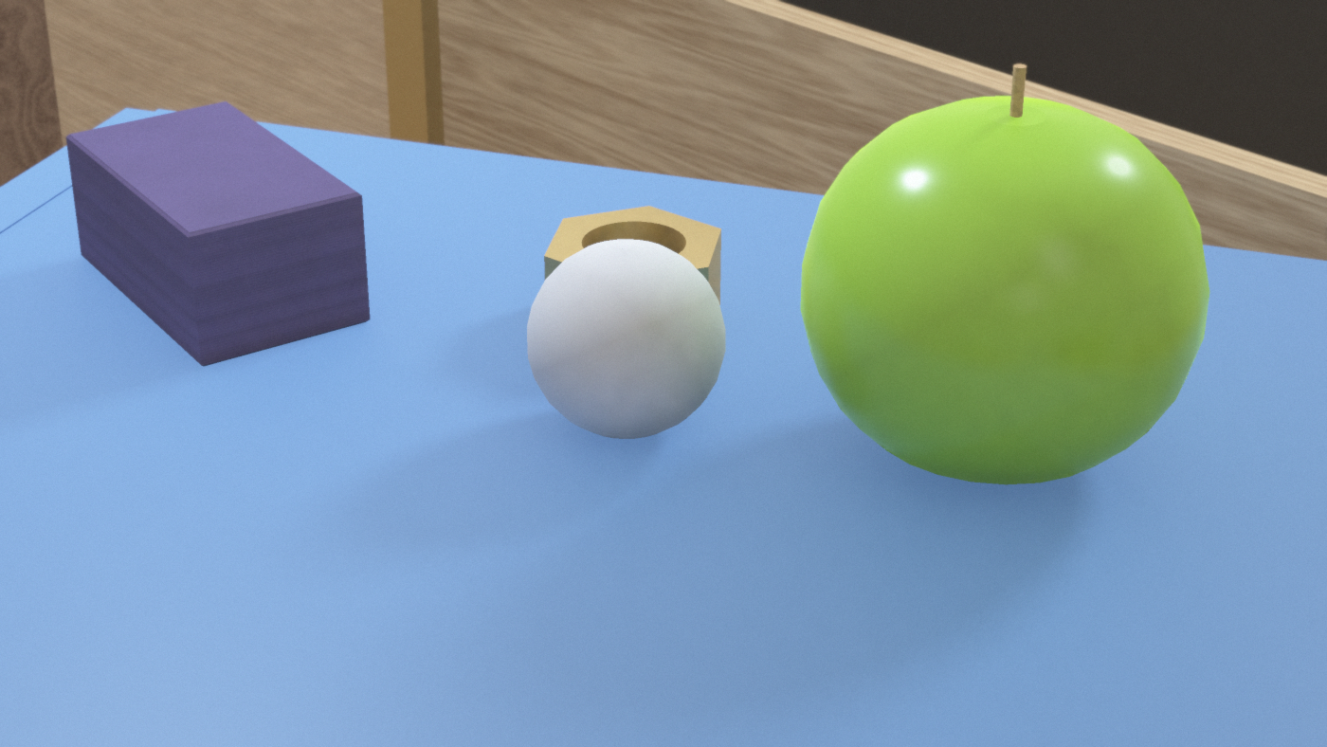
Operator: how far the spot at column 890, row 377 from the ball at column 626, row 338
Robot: 5.7 cm.
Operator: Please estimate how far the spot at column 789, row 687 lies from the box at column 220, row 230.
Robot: 18.0 cm.
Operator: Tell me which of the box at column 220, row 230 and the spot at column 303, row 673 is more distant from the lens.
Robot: The box at column 220, row 230.
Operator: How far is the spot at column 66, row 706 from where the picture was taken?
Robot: 38.8 cm.
